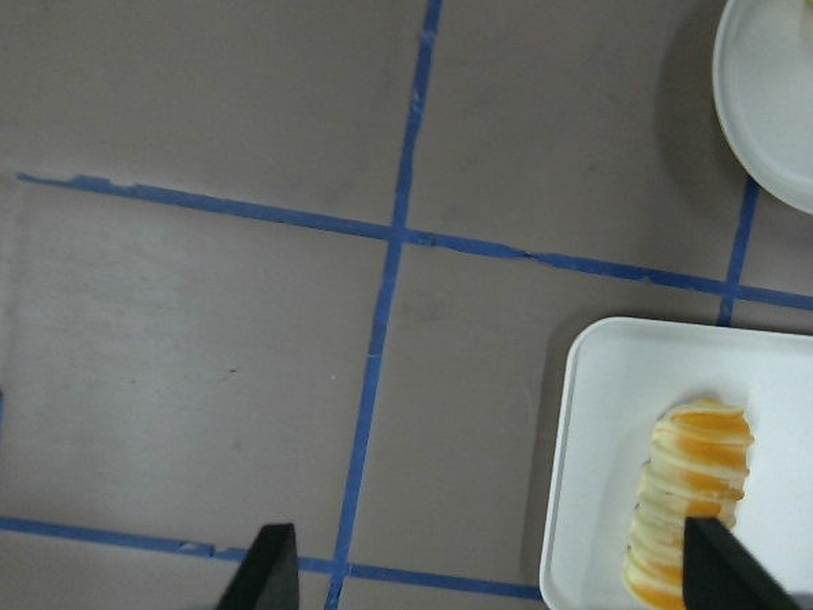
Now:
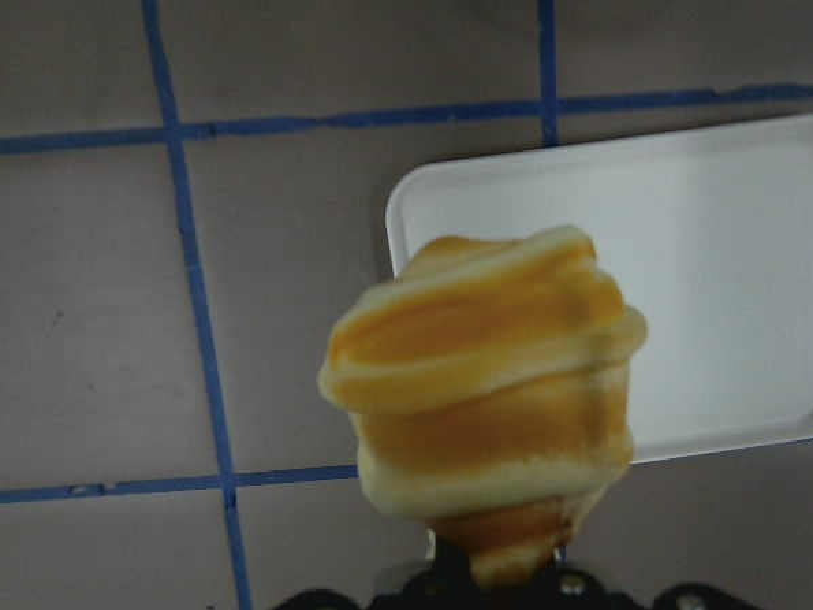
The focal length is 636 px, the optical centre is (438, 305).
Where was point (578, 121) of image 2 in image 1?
[752, 309]
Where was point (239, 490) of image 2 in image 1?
[348, 580]
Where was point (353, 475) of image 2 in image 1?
[464, 587]
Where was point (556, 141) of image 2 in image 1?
[729, 321]
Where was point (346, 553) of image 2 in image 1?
out of view
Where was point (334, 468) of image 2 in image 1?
[448, 577]
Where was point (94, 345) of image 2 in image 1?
[256, 407]
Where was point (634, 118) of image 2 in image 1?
[799, 318]
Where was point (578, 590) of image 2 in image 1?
on the gripper
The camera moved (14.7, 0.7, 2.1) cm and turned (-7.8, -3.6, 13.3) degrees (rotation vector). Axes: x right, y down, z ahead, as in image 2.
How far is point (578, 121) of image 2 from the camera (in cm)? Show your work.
Same point in image 1: (752, 309)
Lens distortion: small
With the camera's turn undone = (752, 309) rotated by (7.8, 3.6, -13.3) degrees = (791, 140)
Parallax in x = 791 - 578 = 213 px
Pixels from centre = 791 - 438 = 353 px
Depth = (focal length × move right - pixels from centre × move ahead) / parallax = (636 × 14.7 - 353 × 2.1) / 213 = (9349.2 - 741.3) / 213 = 8607.9 / 213 = 40.4 cm
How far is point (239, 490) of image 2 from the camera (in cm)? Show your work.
Same point in image 1: (348, 580)
Lens distortion: small
With the camera's turn undone = (348, 580) rotated by (7.8, 3.6, -13.3) degrees = (444, 490)
Parallax in x = 444 - 239 = 205 px
Pixels from centre = 444 - 438 = 6 px
Depth = (focal length × move right - pixels from centre × move ahead) / parallax = (636 × 14.7 - 6 × 2.1) / 205 = (9349.2 - 12.6) / 205 = 9336.6 / 205 = 45.5 cm
